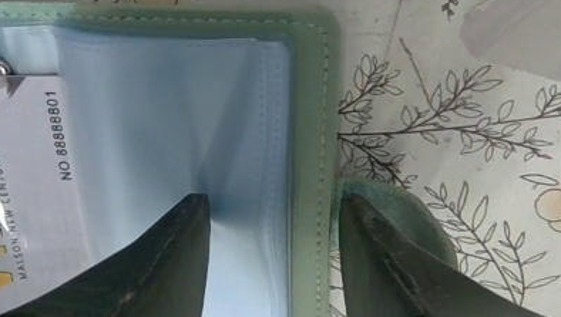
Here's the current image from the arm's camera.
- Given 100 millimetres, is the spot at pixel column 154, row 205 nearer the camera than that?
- No
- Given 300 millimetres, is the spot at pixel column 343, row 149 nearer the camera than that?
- Yes
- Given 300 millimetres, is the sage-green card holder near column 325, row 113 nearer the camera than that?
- Yes
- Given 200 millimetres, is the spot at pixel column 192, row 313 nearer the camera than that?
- Yes
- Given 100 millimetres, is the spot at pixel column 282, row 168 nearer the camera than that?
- No
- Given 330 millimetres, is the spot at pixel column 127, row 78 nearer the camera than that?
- Yes
